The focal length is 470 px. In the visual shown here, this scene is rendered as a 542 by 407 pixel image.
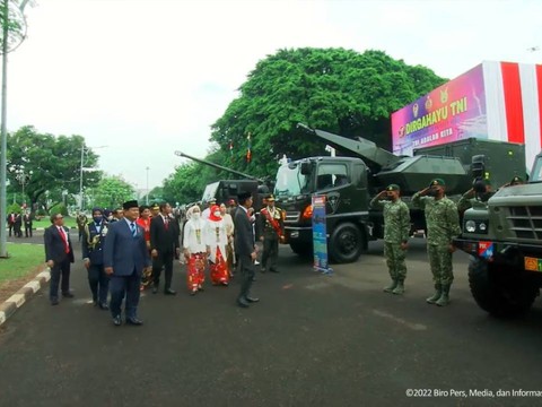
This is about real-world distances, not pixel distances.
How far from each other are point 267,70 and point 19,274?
65.8ft

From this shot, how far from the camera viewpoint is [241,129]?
26.8 meters

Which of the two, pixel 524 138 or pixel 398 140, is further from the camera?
pixel 398 140

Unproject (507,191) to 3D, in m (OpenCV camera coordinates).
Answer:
(2.76, -0.14, 5.49)

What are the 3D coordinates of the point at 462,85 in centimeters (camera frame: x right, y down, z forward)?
(793, -489, 1950)

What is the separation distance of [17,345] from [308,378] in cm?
342

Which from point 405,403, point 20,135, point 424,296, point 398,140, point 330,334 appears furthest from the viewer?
point 20,135

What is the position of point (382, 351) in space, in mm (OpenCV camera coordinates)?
(1096, 1452, 4639)

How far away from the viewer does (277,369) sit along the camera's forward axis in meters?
4.20

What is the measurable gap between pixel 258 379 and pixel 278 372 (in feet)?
0.75

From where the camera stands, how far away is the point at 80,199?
1661 inches

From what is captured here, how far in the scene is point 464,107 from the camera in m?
19.3

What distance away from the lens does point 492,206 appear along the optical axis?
17.2 feet

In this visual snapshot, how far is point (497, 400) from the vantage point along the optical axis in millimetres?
3463

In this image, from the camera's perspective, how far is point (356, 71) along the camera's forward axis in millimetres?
25604

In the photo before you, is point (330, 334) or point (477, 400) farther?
point (330, 334)

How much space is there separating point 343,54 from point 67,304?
2327cm

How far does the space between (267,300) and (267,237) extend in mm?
3176

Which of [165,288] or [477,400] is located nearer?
[477,400]

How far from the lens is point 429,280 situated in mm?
8436

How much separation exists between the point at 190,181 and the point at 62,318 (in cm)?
4992

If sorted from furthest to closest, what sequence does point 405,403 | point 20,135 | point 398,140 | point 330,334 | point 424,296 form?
1. point 20,135
2. point 398,140
3. point 424,296
4. point 330,334
5. point 405,403

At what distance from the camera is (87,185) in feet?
156
